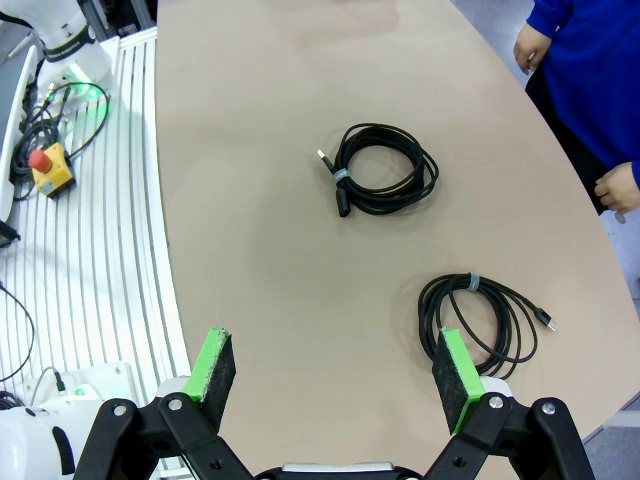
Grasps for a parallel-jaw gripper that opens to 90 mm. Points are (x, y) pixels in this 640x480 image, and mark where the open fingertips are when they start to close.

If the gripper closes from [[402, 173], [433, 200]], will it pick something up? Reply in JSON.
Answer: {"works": true}

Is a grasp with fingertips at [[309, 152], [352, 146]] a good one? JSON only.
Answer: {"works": false, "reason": "finger_hits_object"}

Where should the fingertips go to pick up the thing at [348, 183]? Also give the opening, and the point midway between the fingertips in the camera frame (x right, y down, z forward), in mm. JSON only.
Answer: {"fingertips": [[399, 175], [412, 213]], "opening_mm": 54, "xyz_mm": [107, -67, 434]}

